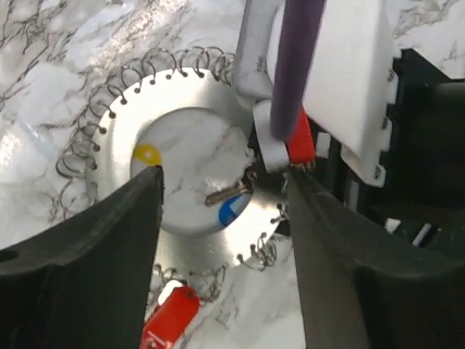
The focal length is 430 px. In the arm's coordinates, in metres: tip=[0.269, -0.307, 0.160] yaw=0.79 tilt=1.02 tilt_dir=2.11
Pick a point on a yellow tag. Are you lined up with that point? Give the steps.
Yellow tag: pixel (146, 153)
Spot straight below the gripper: (151, 170)
Offset right in the picture ≈ -0.003 m
Offset up in the picture ≈ 0.012 m
Picture right, in the arm's axes = (cos(yaw), sin(yaw)) = (cos(0.79), sin(0.79)) = (0.704, 0.710)
Picture up, in the arm's axes = (-sin(yaw), cos(yaw)) = (-0.710, 0.704)
Move = offset right × picture right + offset up × picture up = -0.003 × (0.704, 0.710) + 0.012 × (-0.710, 0.704) = (-0.011, 0.006) m
Goal = tip + move = (0.269, -0.307) + (-0.011, 0.006) = (0.258, -0.301) m
Distance to move = √((-0.011)² + 0.006²) = 0.013 m
Lined up (within 0.02 m)? 0.013 < 0.02, so yes
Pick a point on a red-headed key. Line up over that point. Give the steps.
Red-headed key: pixel (172, 316)
Spot straight below the gripper: (151, 170)
Offset right in the picture ≈ 0.014 m
Offset up in the picture ≈ -0.093 m
Picture right, in the arm's axes = (cos(yaw), sin(yaw)) = (cos(0.79), sin(0.79)) = (0.704, 0.710)
Picture up, in the arm's axes = (-sin(yaw), cos(yaw)) = (-0.710, 0.704)
Move = offset right × picture right + offset up × picture up = 0.014 × (0.704, 0.710) + (-0.093) × (-0.710, 0.704) = (0.076, -0.056) m
Goal = tip + move = (0.269, -0.307) + (0.076, -0.056) = (0.345, -0.363) m
Distance to move = √(0.076² + (-0.056)²) = 0.094 m
Lined up to begin with (within 0.02 m)? 0.094 ≥ 0.02, so no
